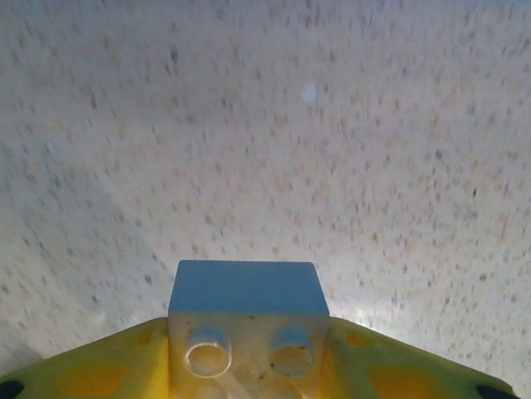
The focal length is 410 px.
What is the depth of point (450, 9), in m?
0.188
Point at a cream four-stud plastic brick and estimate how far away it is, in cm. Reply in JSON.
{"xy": [248, 345], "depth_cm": 8.6}
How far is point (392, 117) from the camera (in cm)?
19.5
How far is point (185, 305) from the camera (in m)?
0.086
